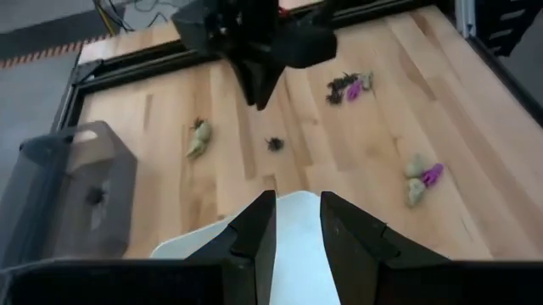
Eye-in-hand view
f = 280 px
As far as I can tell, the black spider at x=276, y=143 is 0.421 m from the camera.
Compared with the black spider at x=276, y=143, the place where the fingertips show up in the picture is lower.
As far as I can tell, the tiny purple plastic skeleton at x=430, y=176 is 0.347 m from the camera.
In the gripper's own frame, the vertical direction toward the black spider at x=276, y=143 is down.
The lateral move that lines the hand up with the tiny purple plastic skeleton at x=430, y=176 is 0.188 m right.
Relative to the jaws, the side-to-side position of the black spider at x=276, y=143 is 0.008 m left.
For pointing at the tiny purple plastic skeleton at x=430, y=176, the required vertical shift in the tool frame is down.
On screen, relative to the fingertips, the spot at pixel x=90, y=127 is higher.
